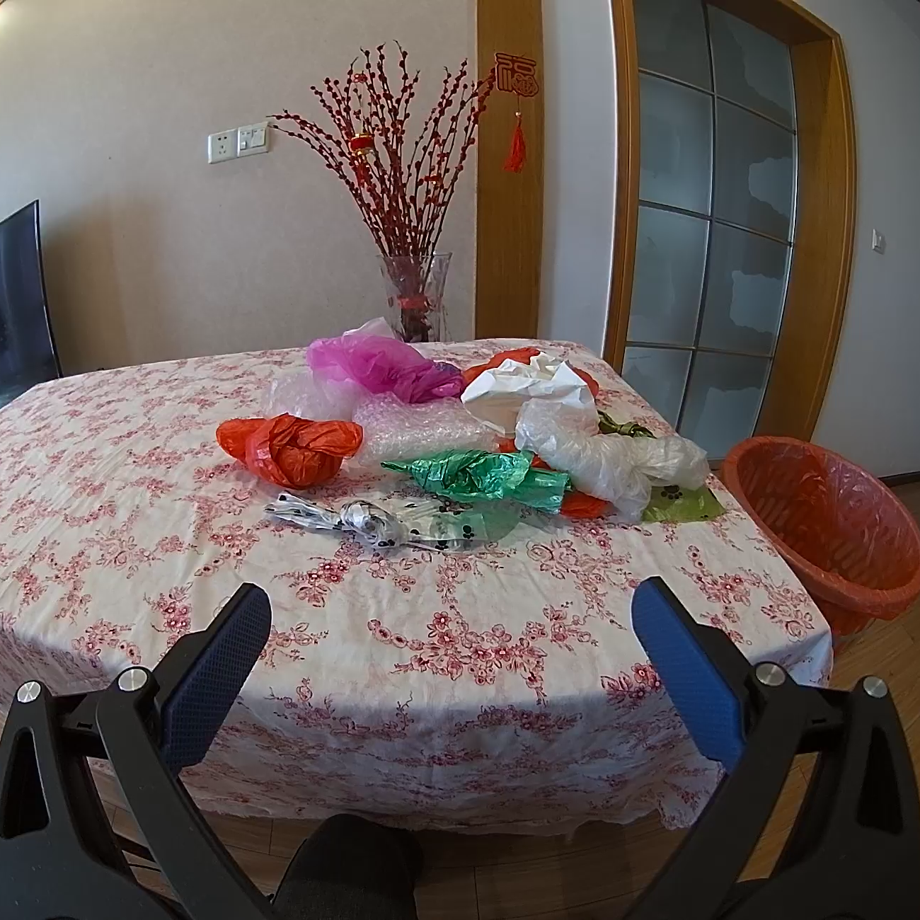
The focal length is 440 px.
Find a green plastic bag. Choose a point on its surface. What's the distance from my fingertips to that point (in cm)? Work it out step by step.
Where the fingertips would meet: at (452, 574), depth: about 13.1 cm
Green plastic bag: at (456, 474), depth: about 31.4 cm
Forward = object depth - fingertip depth = 31.4 - 13.1 = 18.3 cm
Right of the fingertips: about 0.2 cm
Down from the fingertips: about -2.5 cm
Total distance = sqrt(forward^2 + right^2 + down^2) = sqrt(18.3^2 + 0.2^2 + (-2.5)^2) = 18.5 cm
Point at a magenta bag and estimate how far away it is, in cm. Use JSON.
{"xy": [385, 365], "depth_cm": 39.5}
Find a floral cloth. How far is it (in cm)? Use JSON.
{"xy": [483, 688], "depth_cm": 19.2}
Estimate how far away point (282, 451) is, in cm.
31.8
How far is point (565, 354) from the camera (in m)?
0.643
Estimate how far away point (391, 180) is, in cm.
59.5
